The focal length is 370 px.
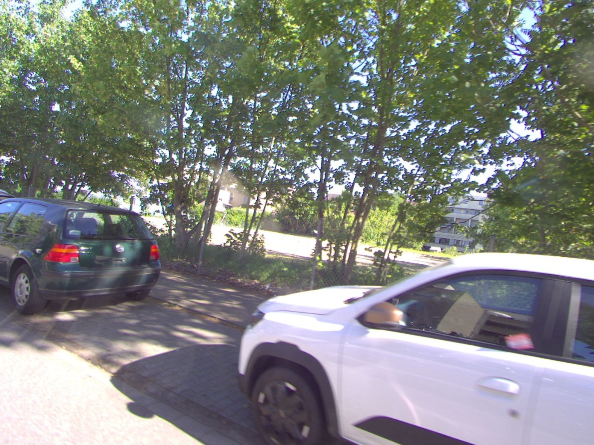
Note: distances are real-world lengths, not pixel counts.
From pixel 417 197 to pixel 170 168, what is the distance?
647cm

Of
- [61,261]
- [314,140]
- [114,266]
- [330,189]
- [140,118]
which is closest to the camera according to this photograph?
[61,261]

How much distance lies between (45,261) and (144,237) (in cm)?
131

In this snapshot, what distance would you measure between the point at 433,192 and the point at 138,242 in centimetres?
729

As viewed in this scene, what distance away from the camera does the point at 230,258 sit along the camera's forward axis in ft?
32.2

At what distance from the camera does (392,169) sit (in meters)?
9.93

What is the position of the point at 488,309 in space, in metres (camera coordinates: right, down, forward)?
(1.55, 0.68, 2.92)

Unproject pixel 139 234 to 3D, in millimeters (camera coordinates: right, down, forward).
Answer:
(-2402, 184, 5796)

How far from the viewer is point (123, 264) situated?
5.21 metres

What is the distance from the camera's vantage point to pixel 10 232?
5.18 meters

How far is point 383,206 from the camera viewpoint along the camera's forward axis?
939cm

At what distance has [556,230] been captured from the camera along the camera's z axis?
784cm

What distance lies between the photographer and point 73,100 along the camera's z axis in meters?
12.6

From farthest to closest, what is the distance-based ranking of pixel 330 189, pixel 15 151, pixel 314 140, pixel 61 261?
pixel 15 151, pixel 330 189, pixel 314 140, pixel 61 261

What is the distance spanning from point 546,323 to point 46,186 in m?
17.6

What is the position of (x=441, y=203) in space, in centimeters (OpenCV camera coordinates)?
(333, -43, 838)

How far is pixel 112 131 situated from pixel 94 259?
5262 millimetres

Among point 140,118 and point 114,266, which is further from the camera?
point 140,118

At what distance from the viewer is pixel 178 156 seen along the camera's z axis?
1236 cm

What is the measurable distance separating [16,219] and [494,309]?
6.03m

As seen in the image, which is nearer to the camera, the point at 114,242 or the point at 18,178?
the point at 114,242

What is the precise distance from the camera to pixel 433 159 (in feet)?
24.5

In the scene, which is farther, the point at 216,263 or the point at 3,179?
the point at 3,179
